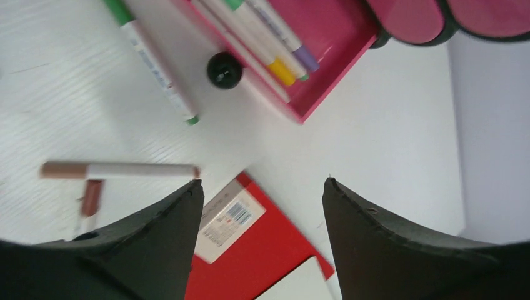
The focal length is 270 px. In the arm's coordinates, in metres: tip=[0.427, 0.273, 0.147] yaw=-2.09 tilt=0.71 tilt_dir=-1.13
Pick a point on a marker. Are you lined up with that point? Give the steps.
Marker: at (142, 44)
Where the gripper would land if lowered straight down: (205, 134)
Error right in the image: about -0.046 m
Error up in the image: about 0.079 m
Image right, in the arm's axes = (cos(yaw), sin(yaw)) = (cos(-2.09), sin(-2.09)) = (-0.496, -0.868)
Image up, in the arm's axes = (-sin(yaw), cos(yaw)) = (0.868, -0.496)
Move = error right * image right + error up * image up = -0.046 * (-0.496, -0.868) + 0.079 * (0.868, -0.496) = (0.091, 0.001) m
Target = tip + move = (0.427, 0.273) + (0.091, 0.001) = (0.518, 0.274) m
Length of the move = sqrt(0.091^2 + 0.001^2) = 0.091 m
Lined up (within 0.02 m)? 0.091 >= 0.02, so no
